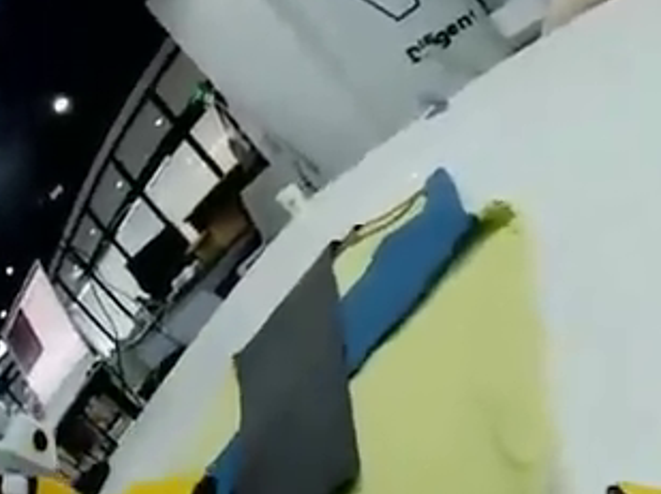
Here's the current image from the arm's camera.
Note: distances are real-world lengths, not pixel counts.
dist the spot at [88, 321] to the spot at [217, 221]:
4315 millimetres
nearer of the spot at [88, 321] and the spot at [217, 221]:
the spot at [217, 221]
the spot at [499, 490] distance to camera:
134 millimetres
